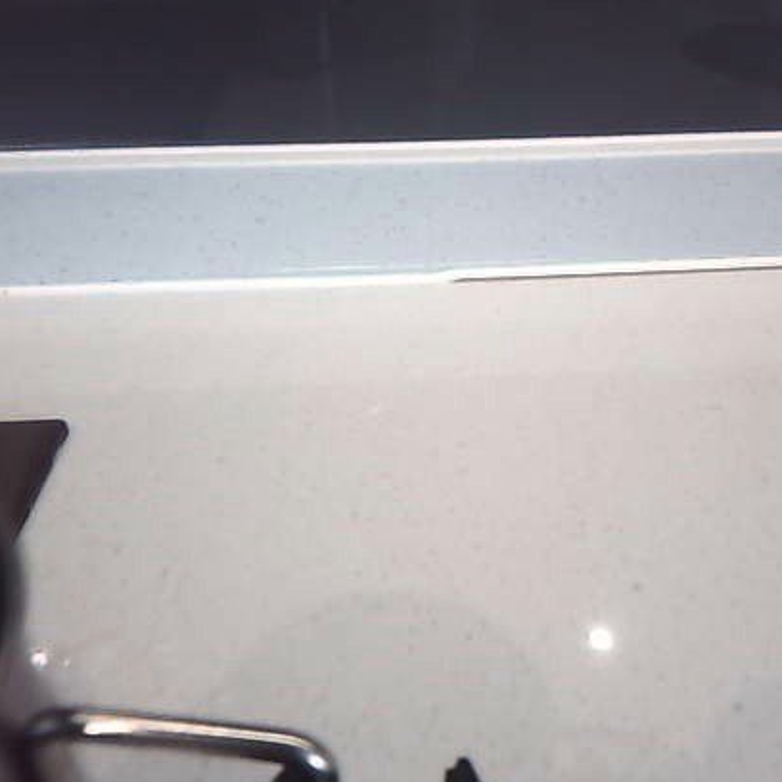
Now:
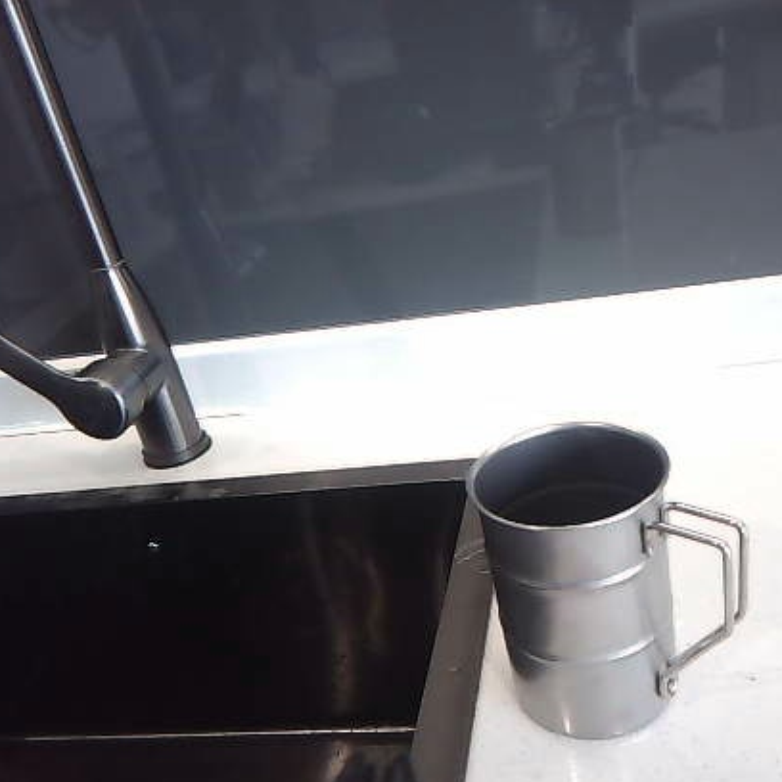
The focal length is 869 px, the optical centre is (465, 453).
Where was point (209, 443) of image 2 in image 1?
out of view
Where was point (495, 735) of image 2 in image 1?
out of view
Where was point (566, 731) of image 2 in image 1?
out of view
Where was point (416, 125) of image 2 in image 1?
out of view
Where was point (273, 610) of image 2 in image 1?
out of view
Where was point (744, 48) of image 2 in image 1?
out of view
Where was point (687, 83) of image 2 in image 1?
out of view
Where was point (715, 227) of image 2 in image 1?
[453, 41]
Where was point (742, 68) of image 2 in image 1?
out of view
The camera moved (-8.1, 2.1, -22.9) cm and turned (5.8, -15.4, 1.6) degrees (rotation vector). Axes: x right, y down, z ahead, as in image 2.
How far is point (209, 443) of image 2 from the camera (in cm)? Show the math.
Same point in image 1: out of view, so can't triangulate
Estimated depth ~ 63.9 cm
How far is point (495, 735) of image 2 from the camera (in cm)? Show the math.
Same point in image 1: out of view, so can't triangulate
Estimated depth ~ 35.8 cm
